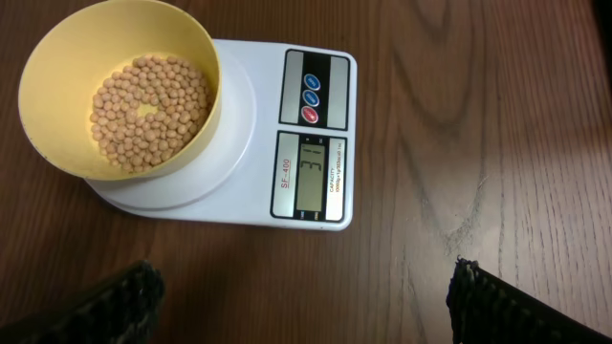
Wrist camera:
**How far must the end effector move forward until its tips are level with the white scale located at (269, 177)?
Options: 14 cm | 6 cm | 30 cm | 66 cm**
14 cm

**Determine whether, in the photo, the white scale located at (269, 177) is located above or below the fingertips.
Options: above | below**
above

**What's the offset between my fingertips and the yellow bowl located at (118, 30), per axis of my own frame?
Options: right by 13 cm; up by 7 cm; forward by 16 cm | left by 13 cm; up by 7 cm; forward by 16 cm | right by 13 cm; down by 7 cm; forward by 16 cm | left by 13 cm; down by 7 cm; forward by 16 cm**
left by 13 cm; up by 7 cm; forward by 16 cm

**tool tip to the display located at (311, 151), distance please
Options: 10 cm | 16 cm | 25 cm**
16 cm

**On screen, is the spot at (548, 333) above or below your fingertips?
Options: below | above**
below

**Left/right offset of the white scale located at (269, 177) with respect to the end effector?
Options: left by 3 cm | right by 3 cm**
left by 3 cm

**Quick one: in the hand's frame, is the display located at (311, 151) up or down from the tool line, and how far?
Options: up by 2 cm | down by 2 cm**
down by 2 cm

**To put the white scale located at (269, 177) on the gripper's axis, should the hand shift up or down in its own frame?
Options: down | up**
down

